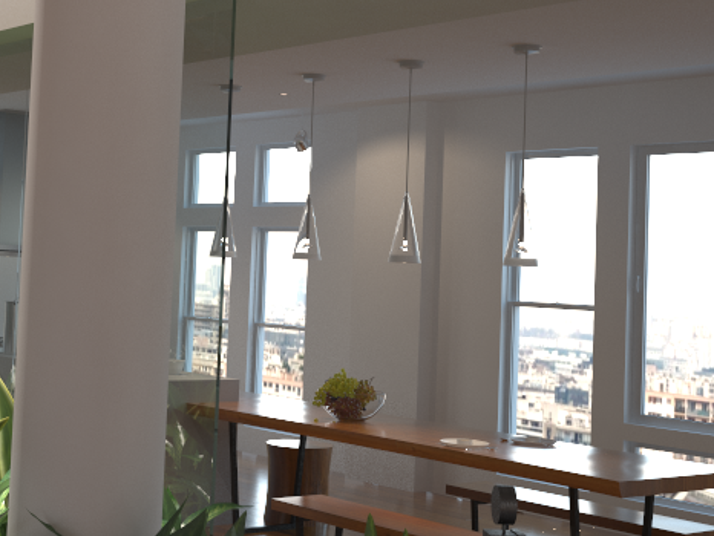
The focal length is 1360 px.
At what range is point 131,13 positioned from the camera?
2.75 m

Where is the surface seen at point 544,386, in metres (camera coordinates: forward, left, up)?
(9.01, -1.19, -0.76)

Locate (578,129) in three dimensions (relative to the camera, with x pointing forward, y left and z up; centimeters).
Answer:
(877, -139, 88)

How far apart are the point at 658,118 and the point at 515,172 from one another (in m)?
1.19

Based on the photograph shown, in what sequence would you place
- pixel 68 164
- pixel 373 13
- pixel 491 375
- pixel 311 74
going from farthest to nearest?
pixel 491 375 → pixel 311 74 → pixel 373 13 → pixel 68 164

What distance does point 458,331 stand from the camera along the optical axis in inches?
372

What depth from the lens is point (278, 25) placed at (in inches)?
173

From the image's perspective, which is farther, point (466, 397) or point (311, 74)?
point (466, 397)

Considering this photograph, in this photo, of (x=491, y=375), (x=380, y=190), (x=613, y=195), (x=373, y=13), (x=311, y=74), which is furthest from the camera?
(x=380, y=190)

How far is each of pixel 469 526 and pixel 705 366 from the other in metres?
1.66

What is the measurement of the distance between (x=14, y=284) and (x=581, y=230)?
4.88 meters

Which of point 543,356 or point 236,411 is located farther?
point 543,356

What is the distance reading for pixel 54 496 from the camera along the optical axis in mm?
2730

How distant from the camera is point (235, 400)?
793 cm

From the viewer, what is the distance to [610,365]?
855cm

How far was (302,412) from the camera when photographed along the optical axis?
24.6 feet

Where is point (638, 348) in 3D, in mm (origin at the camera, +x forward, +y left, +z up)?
(8479, -1674, -475)

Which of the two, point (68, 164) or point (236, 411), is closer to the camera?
point (68, 164)

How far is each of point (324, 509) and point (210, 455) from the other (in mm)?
2528

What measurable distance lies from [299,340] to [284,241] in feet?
2.74

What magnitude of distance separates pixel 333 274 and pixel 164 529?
769cm

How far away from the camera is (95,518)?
8.97ft

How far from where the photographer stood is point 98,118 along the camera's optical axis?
2.73m
